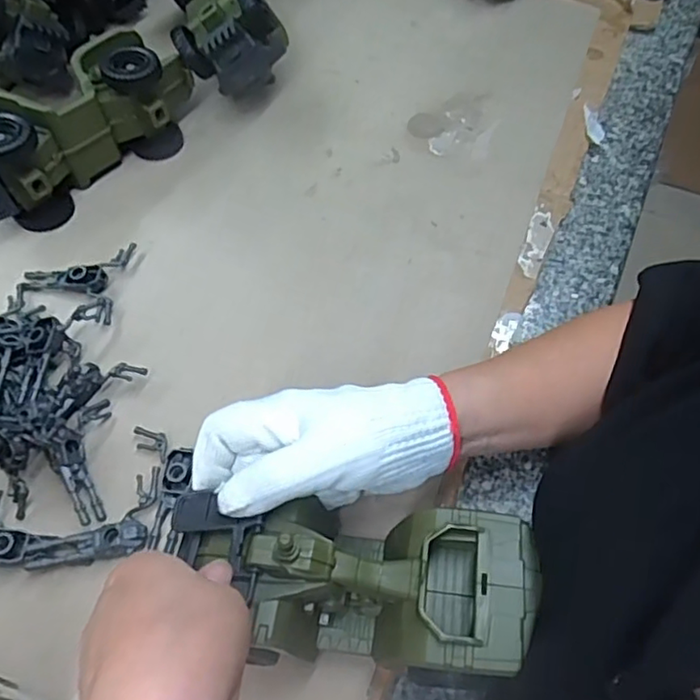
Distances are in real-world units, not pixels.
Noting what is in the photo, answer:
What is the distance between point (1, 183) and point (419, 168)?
1.068ft

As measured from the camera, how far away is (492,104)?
58.1 cm

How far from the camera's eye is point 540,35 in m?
0.632

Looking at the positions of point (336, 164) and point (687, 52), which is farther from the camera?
point (687, 52)

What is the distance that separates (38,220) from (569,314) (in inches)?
16.87

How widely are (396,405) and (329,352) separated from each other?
0.454 feet

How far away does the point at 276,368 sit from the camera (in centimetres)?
43.7

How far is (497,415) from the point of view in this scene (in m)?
0.335

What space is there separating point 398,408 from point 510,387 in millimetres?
73

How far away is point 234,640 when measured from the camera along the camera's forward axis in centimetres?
21.2

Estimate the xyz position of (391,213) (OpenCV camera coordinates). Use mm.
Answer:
(36, -114, 508)

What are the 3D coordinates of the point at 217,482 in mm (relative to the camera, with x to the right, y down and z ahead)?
(-68, 69, 318)

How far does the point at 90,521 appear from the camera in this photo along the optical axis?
14.72 inches

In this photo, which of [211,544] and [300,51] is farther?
[300,51]

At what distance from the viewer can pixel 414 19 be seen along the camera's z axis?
644mm

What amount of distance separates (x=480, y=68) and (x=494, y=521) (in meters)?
0.481

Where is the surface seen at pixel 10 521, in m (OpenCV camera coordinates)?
(-0.202, 0.103, 0.380)

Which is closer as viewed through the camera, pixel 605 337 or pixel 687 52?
pixel 605 337

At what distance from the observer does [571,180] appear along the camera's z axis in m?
0.528

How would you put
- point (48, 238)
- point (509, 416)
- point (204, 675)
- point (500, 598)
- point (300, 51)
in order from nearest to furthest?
point (204, 675) < point (500, 598) < point (509, 416) < point (48, 238) < point (300, 51)

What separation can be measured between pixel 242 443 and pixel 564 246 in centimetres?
32.2

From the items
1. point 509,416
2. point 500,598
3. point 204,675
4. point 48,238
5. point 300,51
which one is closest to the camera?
point 204,675

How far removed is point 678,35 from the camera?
2.120 feet
